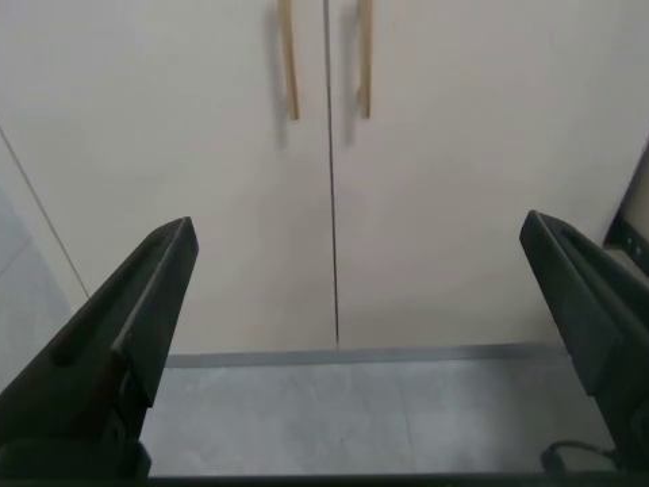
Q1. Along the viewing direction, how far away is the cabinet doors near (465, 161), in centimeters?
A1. ~57.3 centimeters

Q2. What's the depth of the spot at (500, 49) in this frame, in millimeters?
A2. ~485 millimeters

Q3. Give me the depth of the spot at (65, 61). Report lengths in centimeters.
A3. ~49.3 centimeters

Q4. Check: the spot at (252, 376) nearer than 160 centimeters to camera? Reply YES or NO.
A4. YES

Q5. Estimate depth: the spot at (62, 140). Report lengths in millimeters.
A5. ~552 millimeters

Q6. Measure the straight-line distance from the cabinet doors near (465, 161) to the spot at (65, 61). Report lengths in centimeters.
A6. ~49.1 centimeters

